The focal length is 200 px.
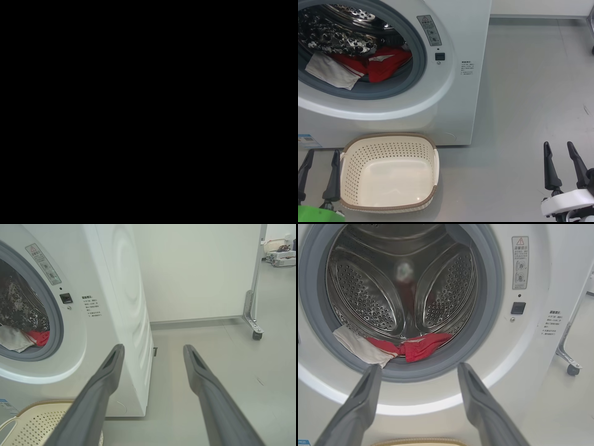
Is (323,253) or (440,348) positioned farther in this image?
(440,348)

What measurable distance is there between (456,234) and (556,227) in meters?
0.140

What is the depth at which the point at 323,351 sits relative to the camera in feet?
1.052

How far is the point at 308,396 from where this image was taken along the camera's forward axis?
0.340 meters

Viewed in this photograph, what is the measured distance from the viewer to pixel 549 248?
31.0 cm

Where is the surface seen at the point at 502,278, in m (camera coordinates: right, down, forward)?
(0.087, -0.087, 0.326)

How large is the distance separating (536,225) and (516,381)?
0.272 meters

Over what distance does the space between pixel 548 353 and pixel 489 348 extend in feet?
0.355

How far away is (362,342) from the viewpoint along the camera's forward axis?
36.1 cm

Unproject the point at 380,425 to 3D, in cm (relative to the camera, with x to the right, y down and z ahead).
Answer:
(-14.5, 20.1, 40.4)

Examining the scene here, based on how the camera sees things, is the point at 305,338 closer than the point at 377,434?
Yes

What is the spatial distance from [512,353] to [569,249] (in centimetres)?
17.9

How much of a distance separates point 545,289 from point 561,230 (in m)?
0.081

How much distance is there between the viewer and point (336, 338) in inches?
12.63

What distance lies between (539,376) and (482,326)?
0.538ft

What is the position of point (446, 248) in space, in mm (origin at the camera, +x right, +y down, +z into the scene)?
(-2, -248, 580)

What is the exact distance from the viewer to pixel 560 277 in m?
0.327

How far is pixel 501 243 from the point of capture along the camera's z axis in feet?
0.992

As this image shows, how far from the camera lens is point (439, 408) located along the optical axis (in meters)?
0.412

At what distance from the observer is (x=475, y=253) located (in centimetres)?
32.6

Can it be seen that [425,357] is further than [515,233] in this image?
Yes
